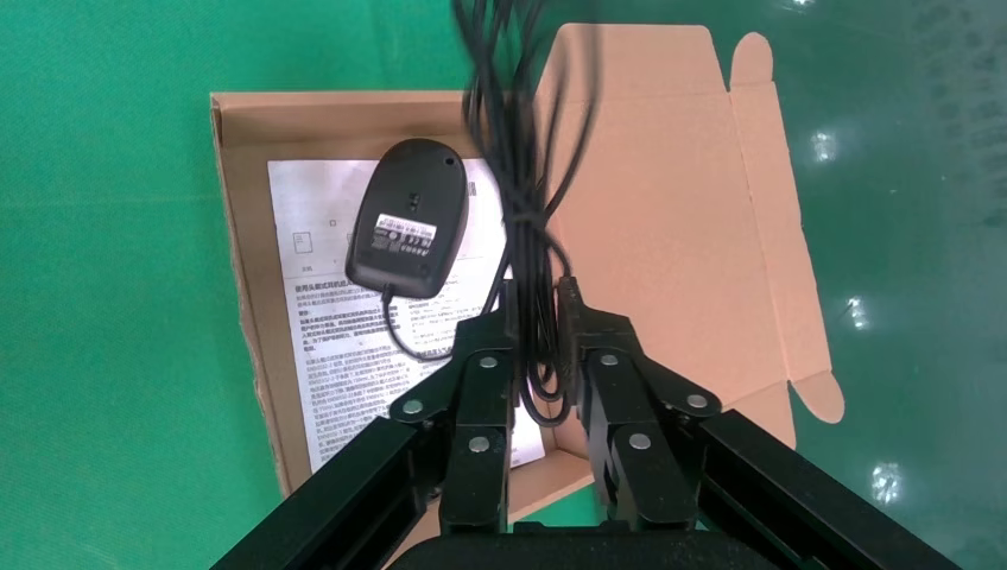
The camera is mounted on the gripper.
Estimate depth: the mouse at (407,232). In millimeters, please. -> Approx. 290 mm.
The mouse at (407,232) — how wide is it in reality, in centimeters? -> Approx. 6.0 cm.
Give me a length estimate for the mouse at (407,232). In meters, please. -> Approx. 0.094 m.
